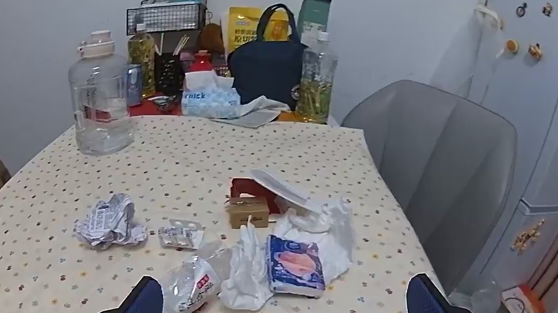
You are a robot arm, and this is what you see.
[request] What gripper opening do I need for the blue tissue pack located at <292, 263>? Answer in centimeters. A rough figure will do.
[reply] Approximately 6 centimeters
[request] Say the depth of the blue tissue pack located at <292, 263>. Answer in centimeters. A rough figure will do.
[reply] Approximately 30 centimeters
[request] As seen in the photo, which lies farther from the camera: the white tissue located at <246, 290> or the navy bag located at <265, 68>?
[reply] The navy bag
